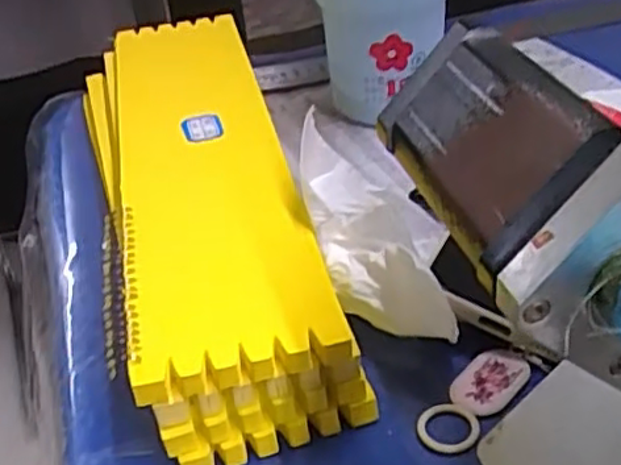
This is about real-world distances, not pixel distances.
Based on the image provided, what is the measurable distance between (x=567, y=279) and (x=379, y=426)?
0.574ft

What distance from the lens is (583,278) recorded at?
155 millimetres

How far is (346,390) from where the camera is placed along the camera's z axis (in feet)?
0.997

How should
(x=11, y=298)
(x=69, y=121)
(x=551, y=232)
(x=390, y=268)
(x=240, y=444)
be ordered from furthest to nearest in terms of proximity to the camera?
(x=11, y=298)
(x=69, y=121)
(x=390, y=268)
(x=240, y=444)
(x=551, y=232)

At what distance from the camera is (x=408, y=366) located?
34.7 cm

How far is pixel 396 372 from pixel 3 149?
815 millimetres

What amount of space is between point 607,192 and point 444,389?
0.618 ft

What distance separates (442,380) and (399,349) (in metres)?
0.028

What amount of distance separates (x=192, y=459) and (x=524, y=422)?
0.122 m

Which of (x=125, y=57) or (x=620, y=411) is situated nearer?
(x=620, y=411)

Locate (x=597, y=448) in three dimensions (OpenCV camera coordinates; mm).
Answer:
(92, 69, 249)

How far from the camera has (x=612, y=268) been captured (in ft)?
0.517

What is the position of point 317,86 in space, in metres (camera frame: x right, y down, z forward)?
(0.005, -0.104, 0.569)

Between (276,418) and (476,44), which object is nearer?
(476,44)

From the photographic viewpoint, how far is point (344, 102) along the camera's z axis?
52.0 cm

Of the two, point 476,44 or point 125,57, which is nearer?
point 476,44

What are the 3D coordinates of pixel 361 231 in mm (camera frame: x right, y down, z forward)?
(23, -1, 354)

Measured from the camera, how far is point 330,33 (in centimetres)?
50.3

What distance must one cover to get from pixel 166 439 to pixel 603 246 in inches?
7.50

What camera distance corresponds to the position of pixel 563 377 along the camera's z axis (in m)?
0.269

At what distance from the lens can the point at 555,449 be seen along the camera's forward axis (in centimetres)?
26.0

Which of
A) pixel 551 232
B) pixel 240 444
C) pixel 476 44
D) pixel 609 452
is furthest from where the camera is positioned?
pixel 240 444

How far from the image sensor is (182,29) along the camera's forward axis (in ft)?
1.811
